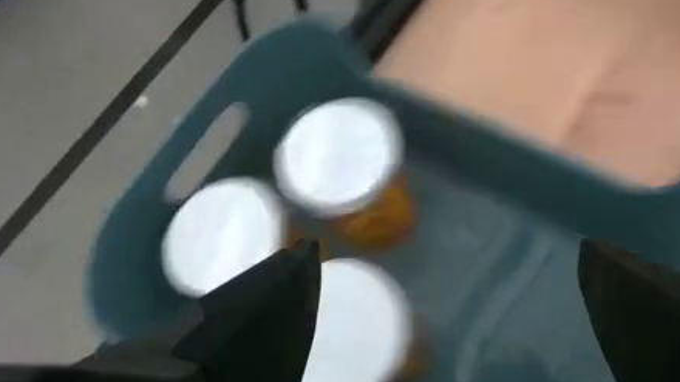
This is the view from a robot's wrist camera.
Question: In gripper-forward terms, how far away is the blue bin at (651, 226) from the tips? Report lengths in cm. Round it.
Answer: 7 cm

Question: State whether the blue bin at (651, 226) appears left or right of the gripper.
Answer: right

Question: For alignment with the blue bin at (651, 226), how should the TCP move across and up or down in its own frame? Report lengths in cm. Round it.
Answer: 8 cm to the right and 3 cm down

